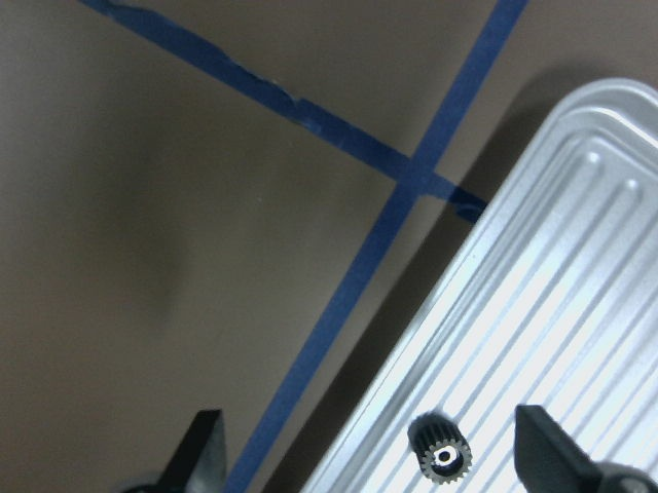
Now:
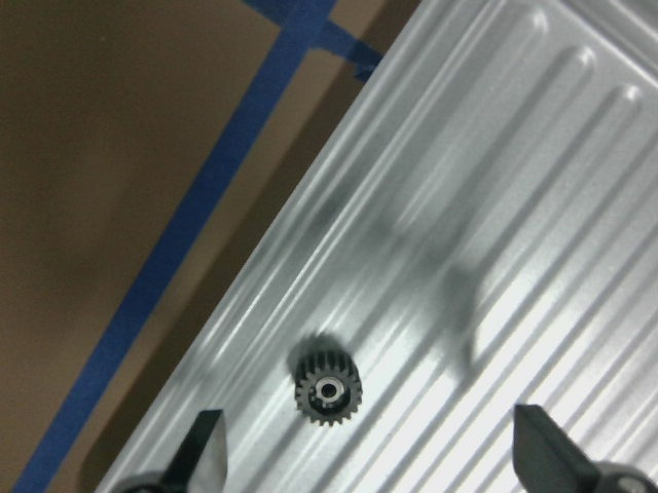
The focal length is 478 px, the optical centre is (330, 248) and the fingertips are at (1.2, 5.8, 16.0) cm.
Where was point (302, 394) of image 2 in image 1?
[426, 462]
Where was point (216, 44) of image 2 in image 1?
[346, 197]
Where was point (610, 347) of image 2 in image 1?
out of view
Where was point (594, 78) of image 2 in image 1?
[643, 203]
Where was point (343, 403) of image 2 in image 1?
[457, 465]
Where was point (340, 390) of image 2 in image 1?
[453, 455]
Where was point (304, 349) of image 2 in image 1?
[421, 423]
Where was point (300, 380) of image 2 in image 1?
[424, 451]
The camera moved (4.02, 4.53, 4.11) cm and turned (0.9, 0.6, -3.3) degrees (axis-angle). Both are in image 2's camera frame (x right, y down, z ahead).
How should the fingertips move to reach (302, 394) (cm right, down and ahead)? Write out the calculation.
In image 1: (426, 462)
Lens distortion: small
Corrected for the turn = (426, 462) rotated by (-0.9, -0.6, 3.3) degrees = (409, 476)
Shift in x = 409 - 302 = 107 px
Pixels from centre = 409 - 330 = 79 px
Depth = (focal length * move right - pixels from centre * move ahead) / shift = (478 * 4.02 - 79 * 4.11) / 107 = (1921.56 - 324.69) / 107 = 1596.87 / 107 = 14.9 cm
Right of the camera = (x - centre x) * depth / focal length = (302 - 330) * 14.9 / 478 = -0.9 cm
Down from the camera = (y - centre y) * depth / focal length = (394 - 248) * 14.9 / 478 = 4.6 cm
From the fingertips = (right, down, depth) - fingertips = (-0.9, 4.6, 14.9) - (1.2, 5.8, 16.0) = (-2.1, -1.2, -1.1) cm
Between the fingers? maybe
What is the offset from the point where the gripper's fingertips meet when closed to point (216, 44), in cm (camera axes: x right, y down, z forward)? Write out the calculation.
In image 1: (346, 197)
Lens distortion: small
Corrected for the turn = (346, 197) rotated by (-0.9, -0.6, 3.3) degrees = (344, 205)
Shift in y = 205 - 44 = 161 px
Pixels from centre = 205 - 248 = -43 px
Depth = (focal length * move down - pixels from centre * move ahead) / shift = (478 * 4.53 - (-43) * 4.11) / 161 = (2165.34 - (-176.73)) / 161 = 2342.07 / 161 = 14.5 cm
Right of the camera = (x - centre x) * depth / focal length = (216 - 330) * 14.5 / 478 = -3.5 cm
Down from the camera = (y - centre y) * depth / focal length = (44 - 248) * 14.5 / 478 = -6.2 cm
From the fingertips = (right, down, depth) - fingertips = (-3.5, -6.2, 14.5) - (1.2, 5.8, 16.0) = (-4.7, -12.0, -1.5) cm
Between the fingers? no
